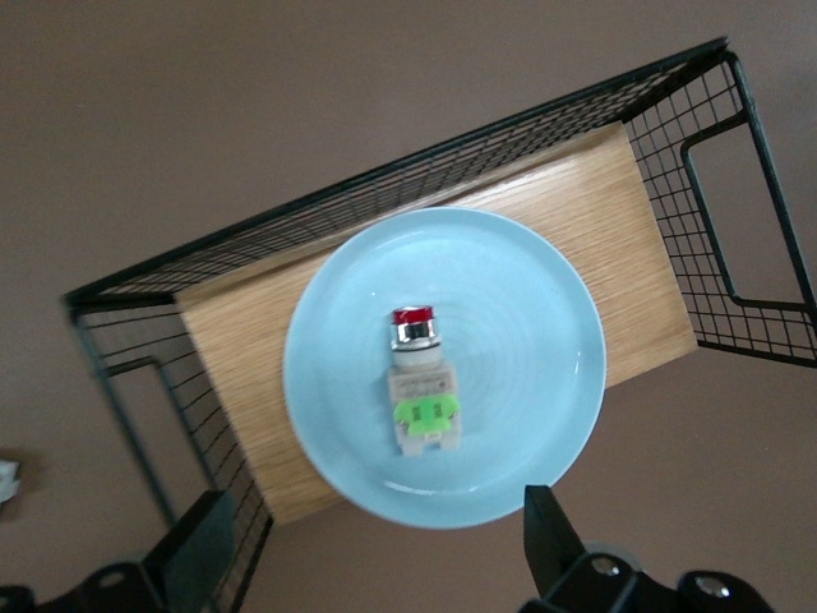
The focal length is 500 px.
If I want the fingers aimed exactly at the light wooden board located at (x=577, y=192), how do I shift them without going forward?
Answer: 10.7 centimeters right and 12.1 centimeters up to line up with the light wooden board located at (x=577, y=192).
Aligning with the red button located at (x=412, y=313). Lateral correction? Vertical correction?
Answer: 1.0 centimeters right and 5.1 centimeters up should do it.
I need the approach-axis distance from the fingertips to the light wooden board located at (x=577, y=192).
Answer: 13.6 centimeters ahead.
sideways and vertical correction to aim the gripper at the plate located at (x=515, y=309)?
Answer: Just 6.9 centimeters right and 5.3 centimeters up.
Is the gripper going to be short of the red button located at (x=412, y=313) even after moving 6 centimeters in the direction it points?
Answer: Yes.
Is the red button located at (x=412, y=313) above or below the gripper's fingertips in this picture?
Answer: The red button located at (x=412, y=313) appears above the gripper's fingertips in the picture.
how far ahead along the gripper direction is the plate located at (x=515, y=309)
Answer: 12.5 centimeters forward.
